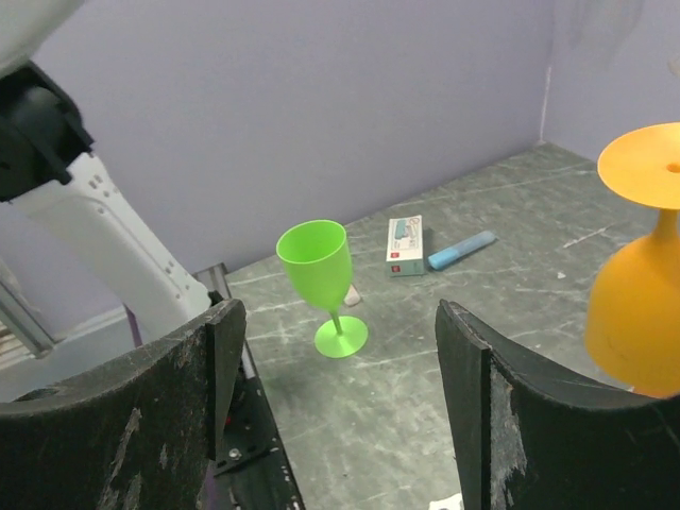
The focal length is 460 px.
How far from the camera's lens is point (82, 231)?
0.397 metres

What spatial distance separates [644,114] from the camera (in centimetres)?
72.4

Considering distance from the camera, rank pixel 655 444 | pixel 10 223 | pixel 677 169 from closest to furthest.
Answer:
pixel 655 444 < pixel 677 169 < pixel 10 223

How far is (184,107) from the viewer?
673mm

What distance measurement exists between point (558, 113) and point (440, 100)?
0.268 meters

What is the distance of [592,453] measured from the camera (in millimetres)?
51

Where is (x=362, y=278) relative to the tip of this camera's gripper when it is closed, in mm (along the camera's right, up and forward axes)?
(36, -19, 573)

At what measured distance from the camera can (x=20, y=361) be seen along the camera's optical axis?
0.732 metres

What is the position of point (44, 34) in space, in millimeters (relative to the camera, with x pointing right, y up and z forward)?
(-198, 148, 313)

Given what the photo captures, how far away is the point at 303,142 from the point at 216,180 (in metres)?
0.154

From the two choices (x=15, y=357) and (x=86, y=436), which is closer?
(x=86, y=436)

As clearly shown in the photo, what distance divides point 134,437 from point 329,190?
76.8 cm

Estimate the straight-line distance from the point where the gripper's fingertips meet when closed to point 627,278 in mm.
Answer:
230

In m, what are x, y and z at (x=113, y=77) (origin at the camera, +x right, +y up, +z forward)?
(-0.302, 0.237, 0.621)

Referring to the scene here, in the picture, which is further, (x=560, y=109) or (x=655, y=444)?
(x=560, y=109)

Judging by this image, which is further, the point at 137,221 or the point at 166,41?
the point at 166,41

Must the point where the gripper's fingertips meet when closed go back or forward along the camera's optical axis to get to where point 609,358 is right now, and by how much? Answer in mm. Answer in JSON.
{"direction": "forward", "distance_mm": 169}

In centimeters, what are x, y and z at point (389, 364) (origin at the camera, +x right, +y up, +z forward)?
(6.3, -13.9, 58.1)

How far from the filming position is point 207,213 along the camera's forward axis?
0.768 meters

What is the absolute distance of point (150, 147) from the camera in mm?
683

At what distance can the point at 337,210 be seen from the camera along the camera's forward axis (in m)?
0.857

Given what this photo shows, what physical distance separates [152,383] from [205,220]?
2.354 feet

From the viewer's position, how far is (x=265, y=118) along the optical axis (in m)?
0.724

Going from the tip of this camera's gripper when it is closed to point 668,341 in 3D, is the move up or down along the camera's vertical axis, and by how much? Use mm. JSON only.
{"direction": "down", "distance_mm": 37}

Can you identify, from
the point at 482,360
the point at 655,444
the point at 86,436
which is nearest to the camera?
the point at 655,444

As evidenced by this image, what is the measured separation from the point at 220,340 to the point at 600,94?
0.882 metres

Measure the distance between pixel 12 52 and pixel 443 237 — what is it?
23.86 inches
